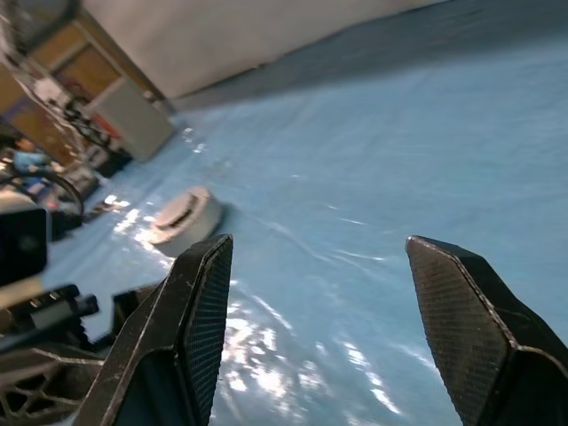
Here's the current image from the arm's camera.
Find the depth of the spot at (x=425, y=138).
11.7 inches
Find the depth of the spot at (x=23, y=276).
7.3 inches
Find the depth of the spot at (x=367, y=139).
13.5 inches
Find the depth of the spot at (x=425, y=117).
12.5 inches
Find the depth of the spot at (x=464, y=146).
10.4 inches
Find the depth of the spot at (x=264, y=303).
10.6 inches
